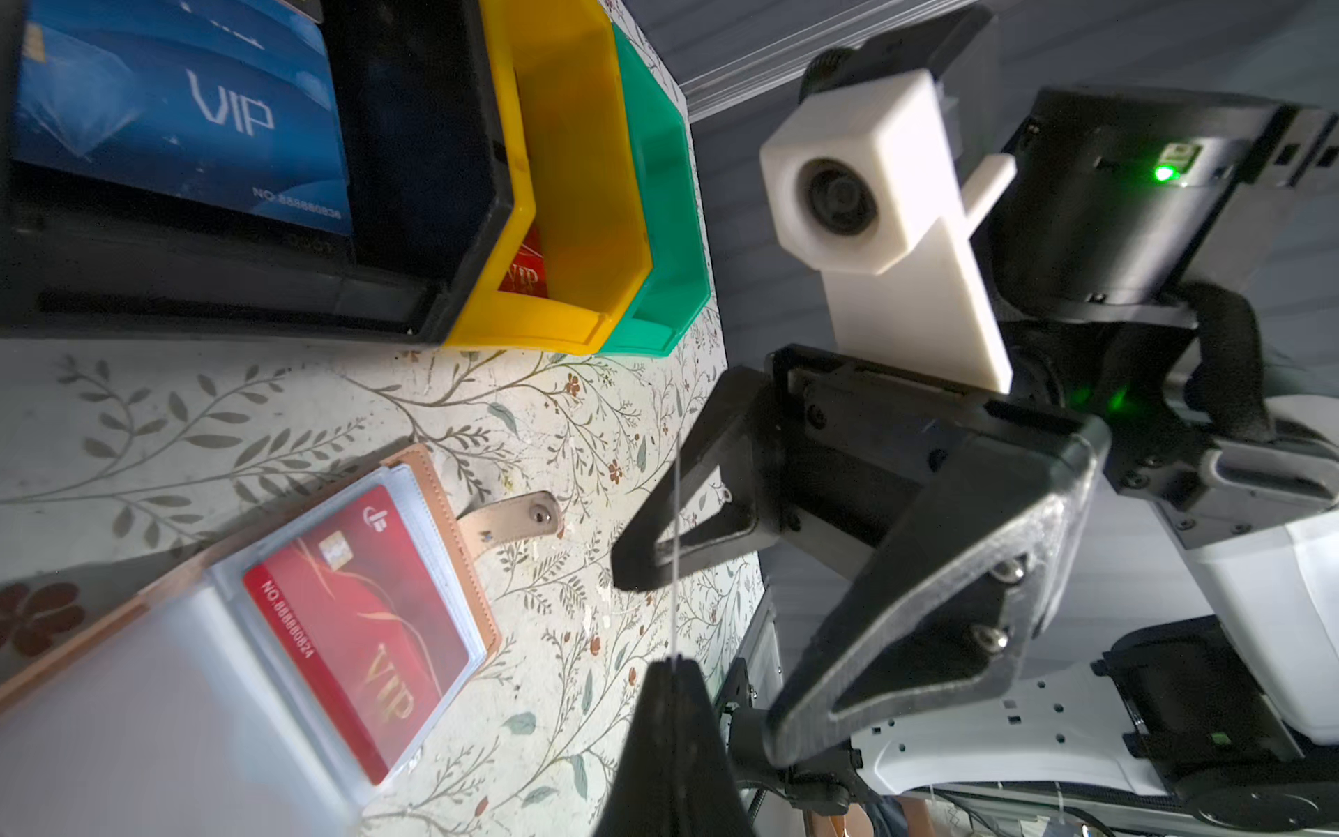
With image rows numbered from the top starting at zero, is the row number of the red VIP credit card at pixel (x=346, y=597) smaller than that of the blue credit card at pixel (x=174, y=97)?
No.
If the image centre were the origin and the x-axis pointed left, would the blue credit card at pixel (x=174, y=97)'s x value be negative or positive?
Positive.
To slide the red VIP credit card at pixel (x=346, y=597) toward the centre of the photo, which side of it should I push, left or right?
Left.
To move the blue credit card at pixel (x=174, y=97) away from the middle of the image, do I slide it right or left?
Left.
